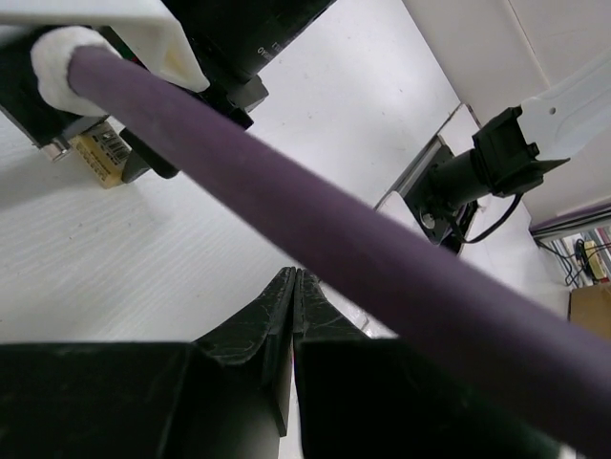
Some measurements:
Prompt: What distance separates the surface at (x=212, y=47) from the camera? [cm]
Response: 13.6 cm

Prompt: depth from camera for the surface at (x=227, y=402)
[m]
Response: 0.047 m

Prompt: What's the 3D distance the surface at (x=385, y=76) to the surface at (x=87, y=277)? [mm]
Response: 449 mm

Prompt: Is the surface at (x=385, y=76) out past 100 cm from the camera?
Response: nope

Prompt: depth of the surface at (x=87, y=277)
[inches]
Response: 7.5 in

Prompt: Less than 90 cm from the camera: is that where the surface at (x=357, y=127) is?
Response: yep

